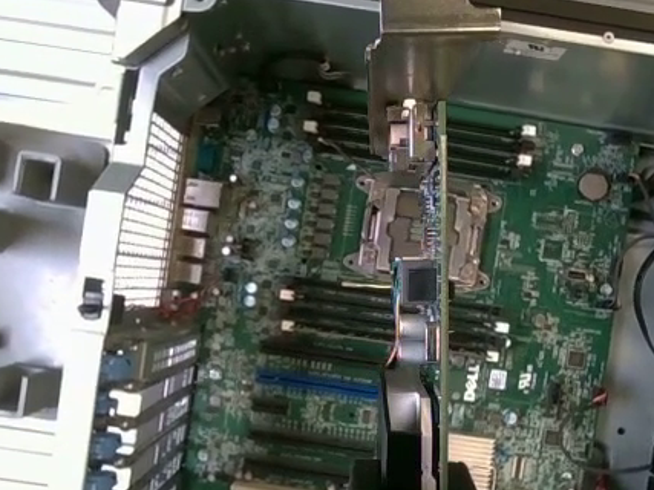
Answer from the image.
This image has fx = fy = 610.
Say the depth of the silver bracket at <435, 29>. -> 13.9 centimetres
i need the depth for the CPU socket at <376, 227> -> 41.8 centimetres
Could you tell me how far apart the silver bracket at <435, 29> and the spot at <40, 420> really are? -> 43.1 centimetres
